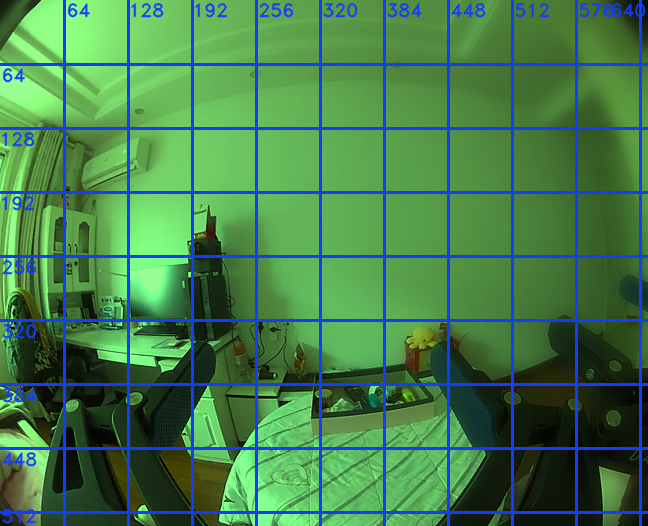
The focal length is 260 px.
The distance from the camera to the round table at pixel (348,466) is 1.2 feet.
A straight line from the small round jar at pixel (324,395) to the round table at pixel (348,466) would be 0.7 feet long.
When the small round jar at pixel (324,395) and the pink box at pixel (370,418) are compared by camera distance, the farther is the small round jar.
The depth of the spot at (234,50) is 4.3 feet.
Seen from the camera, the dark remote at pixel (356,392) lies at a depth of 2.1 feet.
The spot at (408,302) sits 5.4 feet from the camera.
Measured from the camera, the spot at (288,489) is 1.0 feet away.
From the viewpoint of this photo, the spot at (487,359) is 5.3 feet away.
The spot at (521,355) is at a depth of 5.3 feet.
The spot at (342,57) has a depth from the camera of 4.8 feet.
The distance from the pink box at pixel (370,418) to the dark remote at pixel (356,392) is 0.5 feet.
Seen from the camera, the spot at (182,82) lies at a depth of 4.6 feet.
